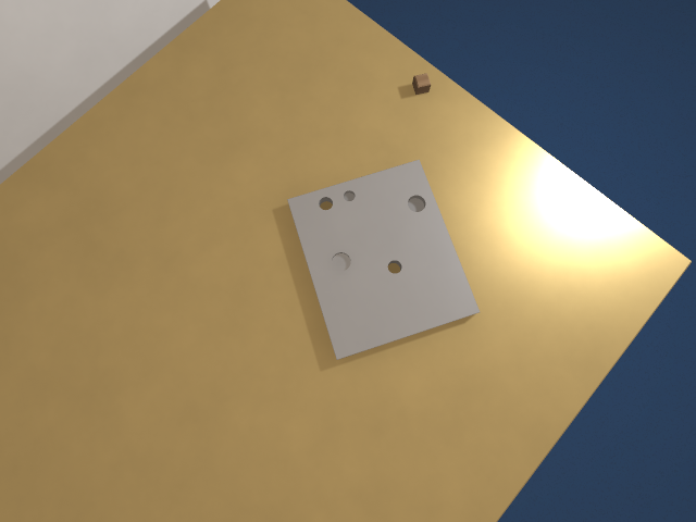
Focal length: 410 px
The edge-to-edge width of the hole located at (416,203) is 2.1 cm.
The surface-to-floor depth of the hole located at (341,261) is 0.4 cm.
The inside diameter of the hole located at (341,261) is 2.1 cm.
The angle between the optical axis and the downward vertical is 13°.
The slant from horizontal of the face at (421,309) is 0°.
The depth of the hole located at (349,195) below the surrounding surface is 0.6 cm.
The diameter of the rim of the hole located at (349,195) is 1.3 cm.
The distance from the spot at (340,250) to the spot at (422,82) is 23.5 cm.
